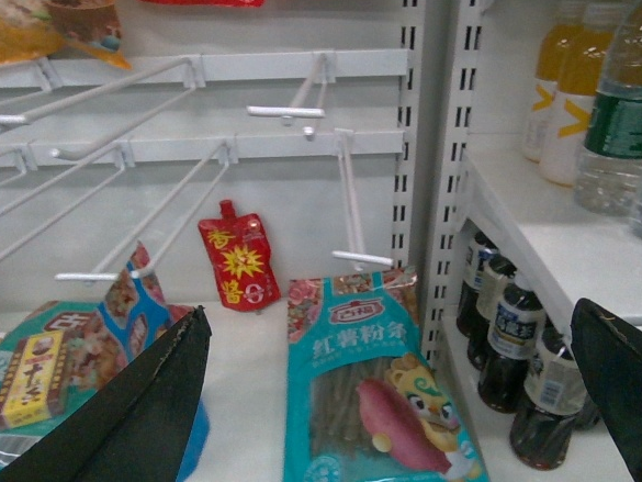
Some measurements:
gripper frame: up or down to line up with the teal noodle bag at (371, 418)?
Down.
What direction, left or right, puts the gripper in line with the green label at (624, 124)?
Right.
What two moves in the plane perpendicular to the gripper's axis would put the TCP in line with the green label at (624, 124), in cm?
Right by 23.8 centimeters / down by 4.5 centimeters.
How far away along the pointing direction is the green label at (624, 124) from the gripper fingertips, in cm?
About 30.3 centimeters.
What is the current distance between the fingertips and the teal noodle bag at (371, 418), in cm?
About 39.4 centimeters.
